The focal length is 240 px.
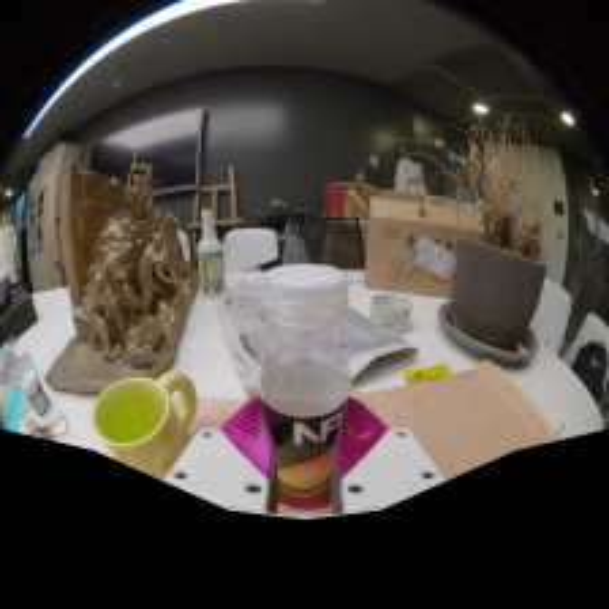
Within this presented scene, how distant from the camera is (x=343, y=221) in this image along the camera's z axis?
5.684ft

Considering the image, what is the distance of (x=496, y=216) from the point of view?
30.2 cm

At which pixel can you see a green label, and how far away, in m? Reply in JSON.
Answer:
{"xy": [210, 254], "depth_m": 0.545}

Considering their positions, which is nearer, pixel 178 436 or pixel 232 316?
pixel 178 436

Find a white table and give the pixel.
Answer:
(555, 381)

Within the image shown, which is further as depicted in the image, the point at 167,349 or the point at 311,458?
the point at 167,349

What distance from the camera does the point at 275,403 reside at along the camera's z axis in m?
0.101

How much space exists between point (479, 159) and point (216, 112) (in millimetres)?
2372

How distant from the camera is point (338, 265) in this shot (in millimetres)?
1925

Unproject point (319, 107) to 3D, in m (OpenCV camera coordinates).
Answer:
(0.137, -1.994, 1.785)

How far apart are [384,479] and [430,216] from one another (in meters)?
0.696

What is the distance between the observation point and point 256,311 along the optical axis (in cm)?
49.9

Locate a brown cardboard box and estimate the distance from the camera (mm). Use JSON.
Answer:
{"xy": [420, 240], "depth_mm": 597}

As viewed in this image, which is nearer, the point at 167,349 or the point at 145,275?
the point at 167,349

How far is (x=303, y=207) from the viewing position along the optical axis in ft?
7.115

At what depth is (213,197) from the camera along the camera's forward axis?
6.256ft

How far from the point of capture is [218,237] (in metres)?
2.093

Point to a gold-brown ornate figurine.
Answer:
[129,281]

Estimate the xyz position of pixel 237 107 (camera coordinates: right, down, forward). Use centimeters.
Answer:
(-66.7, -191.8, 163.4)

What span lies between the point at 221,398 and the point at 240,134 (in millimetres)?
2342

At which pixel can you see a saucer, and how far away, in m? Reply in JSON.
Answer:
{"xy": [479, 343], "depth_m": 0.316}

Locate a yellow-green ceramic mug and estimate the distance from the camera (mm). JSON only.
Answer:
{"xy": [137, 417], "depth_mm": 160}

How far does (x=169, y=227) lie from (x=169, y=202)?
178.1cm
